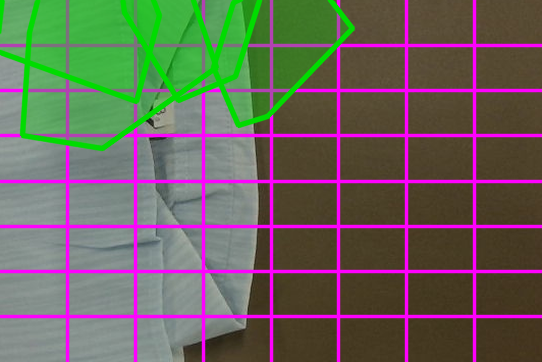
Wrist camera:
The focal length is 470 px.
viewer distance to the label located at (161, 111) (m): 0.25
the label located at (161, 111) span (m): 0.02
